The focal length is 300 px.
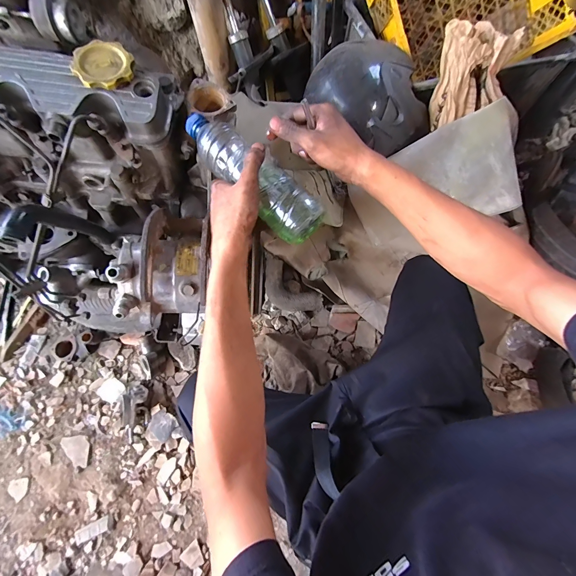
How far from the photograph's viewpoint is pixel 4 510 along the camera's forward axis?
749 millimetres

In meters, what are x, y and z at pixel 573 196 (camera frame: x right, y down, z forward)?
(0.785, -0.251, 0.820)

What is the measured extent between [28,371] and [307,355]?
81.6 centimetres

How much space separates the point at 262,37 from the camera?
935 millimetres

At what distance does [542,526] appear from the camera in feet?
0.62

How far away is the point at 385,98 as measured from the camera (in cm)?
67.8

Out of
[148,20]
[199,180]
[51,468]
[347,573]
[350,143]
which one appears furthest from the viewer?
[148,20]

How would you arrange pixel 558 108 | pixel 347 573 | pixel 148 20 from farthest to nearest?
pixel 558 108 > pixel 148 20 > pixel 347 573

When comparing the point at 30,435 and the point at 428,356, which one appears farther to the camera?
the point at 30,435

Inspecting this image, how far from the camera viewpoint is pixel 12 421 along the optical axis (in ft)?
2.71

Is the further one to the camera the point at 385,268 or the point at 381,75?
the point at 385,268

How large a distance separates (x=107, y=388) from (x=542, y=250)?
4.346ft

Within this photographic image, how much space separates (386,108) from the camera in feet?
2.24

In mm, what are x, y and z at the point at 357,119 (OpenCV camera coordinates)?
(162, -390, 691)

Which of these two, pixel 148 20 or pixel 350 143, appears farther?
pixel 148 20

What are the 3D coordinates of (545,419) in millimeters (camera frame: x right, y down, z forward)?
(241, 122, 279)

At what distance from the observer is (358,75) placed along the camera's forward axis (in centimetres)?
66.1

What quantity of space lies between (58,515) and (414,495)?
900 mm

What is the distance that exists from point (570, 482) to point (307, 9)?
3.706 feet

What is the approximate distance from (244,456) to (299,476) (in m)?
0.27

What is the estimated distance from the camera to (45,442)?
0.80 m

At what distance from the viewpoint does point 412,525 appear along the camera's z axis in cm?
27.9

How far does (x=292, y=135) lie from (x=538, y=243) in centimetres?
89.5
